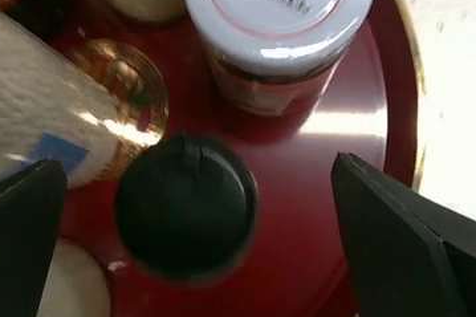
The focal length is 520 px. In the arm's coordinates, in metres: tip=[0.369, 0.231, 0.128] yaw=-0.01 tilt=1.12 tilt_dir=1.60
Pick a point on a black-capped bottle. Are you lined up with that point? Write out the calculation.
Black-capped bottle: pixel (186, 203)
Spot straight below the gripper: (196, 169)
Error right in the picture ≈ -0.002 m
Error up in the picture ≈ -0.010 m
Picture right, in the arm's axes = (cos(yaw), sin(yaw)) = (cos(-0.01), sin(-0.01)) = (1.000, -0.010)
Picture up, in the arm's axes = (-sin(yaw), cos(yaw)) = (0.010, 1.000)
Move = error right * picture right + error up * picture up = -0.002 * (1.000, -0.010) + (-0.010) * (0.010, 1.000) = (-0.002, -0.010) m
Target = tip + move = (0.369, 0.231) + (-0.002, -0.010) = (0.367, 0.221) m
Length of the move = sqrt((-0.002)^2 + (-0.010)^2) = 0.010 m
Lined up (within 0.02 m)? 0.010 < 0.02, so yes
